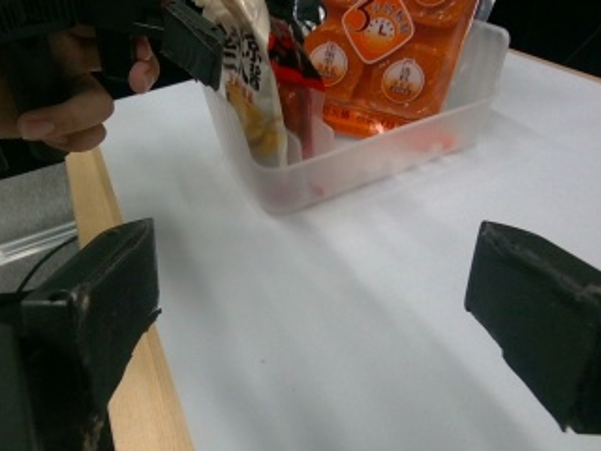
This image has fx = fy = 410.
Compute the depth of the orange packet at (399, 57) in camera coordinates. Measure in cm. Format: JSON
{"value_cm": 36.1}
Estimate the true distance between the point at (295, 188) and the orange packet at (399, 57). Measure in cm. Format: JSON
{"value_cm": 15.9}
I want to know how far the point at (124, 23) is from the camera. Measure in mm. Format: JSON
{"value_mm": 181}
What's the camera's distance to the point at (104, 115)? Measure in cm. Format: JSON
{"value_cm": 22.6}
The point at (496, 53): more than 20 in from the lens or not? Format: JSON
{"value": false}
